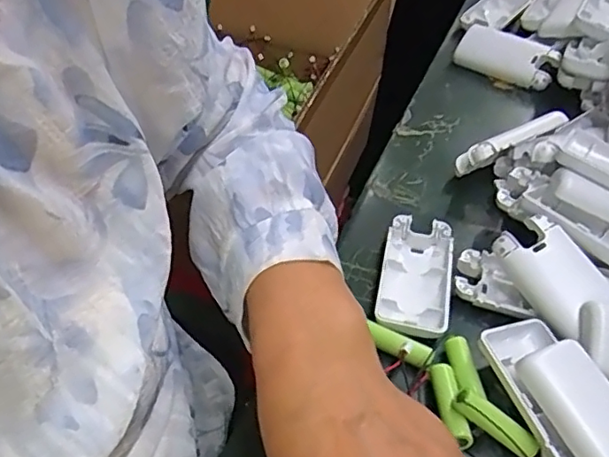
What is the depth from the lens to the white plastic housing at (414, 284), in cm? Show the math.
Edge pixels: (434, 219), (414, 336)
Real span across the view: about 8.2 cm
Apparent span = sqrt((434 - 414)^2 + (336 - 219)^2) = 119 px
Focal length: about 570 px
Depth = focal length * real span / apparent span = 570 * 8.2 / 119 = 39.3 cm
